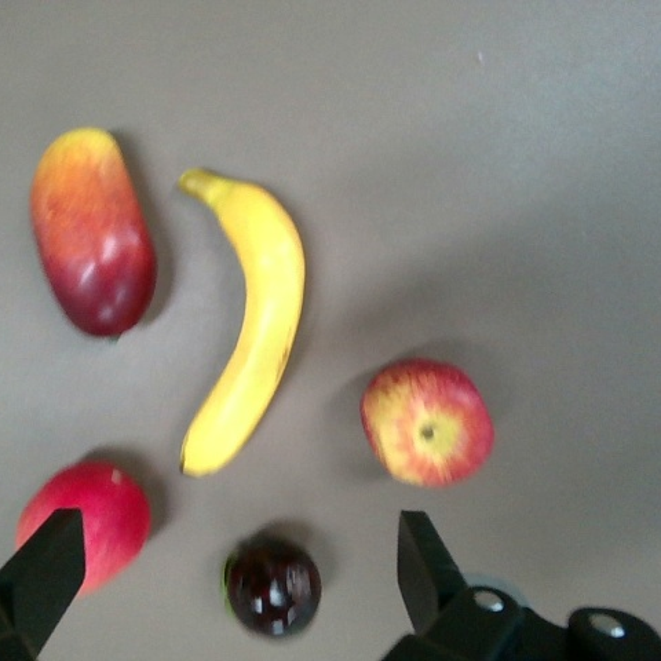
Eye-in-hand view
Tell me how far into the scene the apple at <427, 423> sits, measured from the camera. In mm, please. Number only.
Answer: 288
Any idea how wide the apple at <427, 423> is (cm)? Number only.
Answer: 6.5
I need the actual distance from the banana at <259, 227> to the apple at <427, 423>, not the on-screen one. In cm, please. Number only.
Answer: 14.4
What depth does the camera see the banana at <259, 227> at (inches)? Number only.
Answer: 12.1
